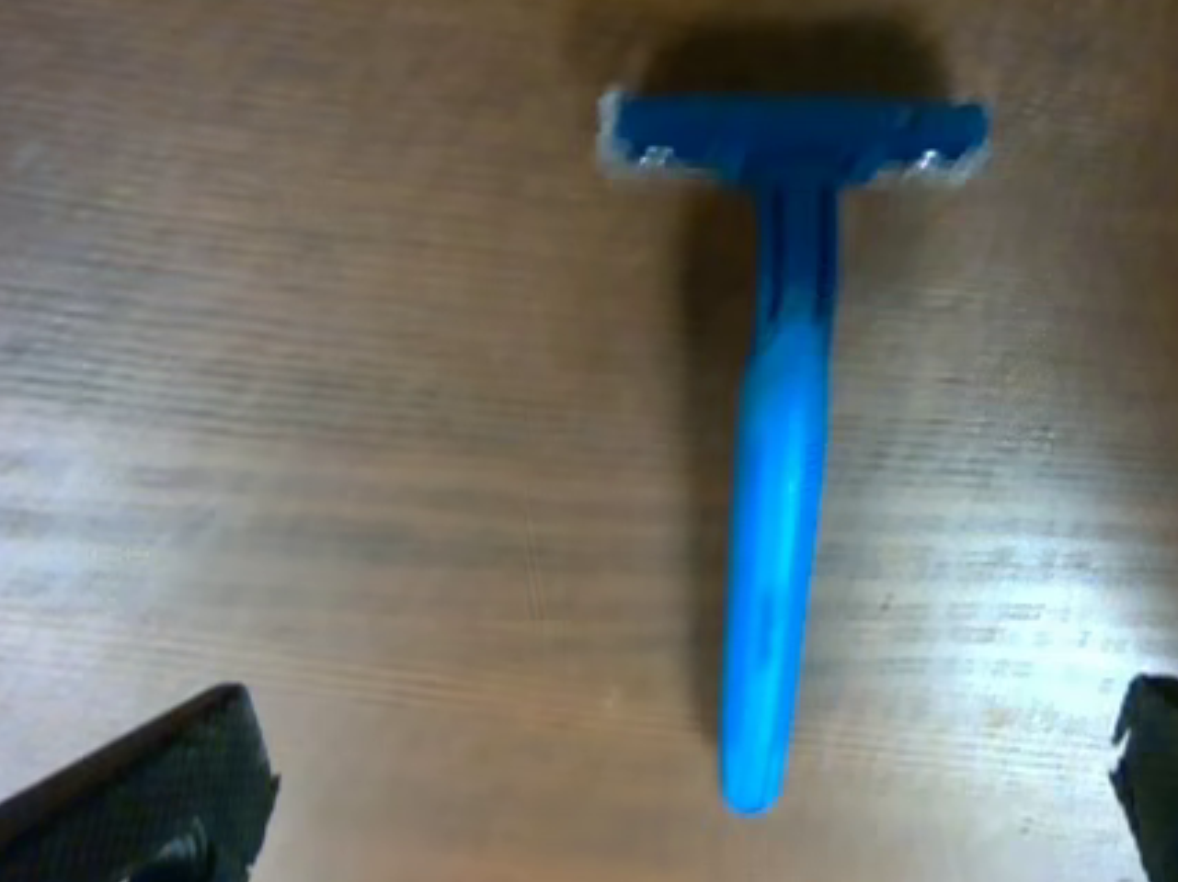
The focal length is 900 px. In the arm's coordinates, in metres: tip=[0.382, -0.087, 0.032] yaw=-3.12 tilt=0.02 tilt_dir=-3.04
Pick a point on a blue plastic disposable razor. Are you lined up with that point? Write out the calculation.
Blue plastic disposable razor: at (771, 439)
Going straight down, the gripper lands at: (693, 520)
Offset right in the image: about 0.009 m
Offset up in the image: about 0.022 m
Image right, in the arm's axes = (cos(yaw), sin(yaw)) = (cos(-3.12), sin(-3.12)) = (-1.000, -0.022)
Image up, in the arm's axes = (-sin(yaw), cos(yaw)) = (0.022, -1.000)
Move = offset right * image right + offset up * image up = 0.009 * (-1.000, -0.022) + 0.022 * (0.022, -1.000) = (-0.009, -0.022) m
Goal = tip + move = (0.382, -0.087) + (-0.009, -0.022) = (0.373, -0.109) m
Length of the move = sqrt((-0.009)^2 + (-0.022)^2) = 0.024 m
Lined up (within 0.02 m)? 0.024 >= 0.02, so no
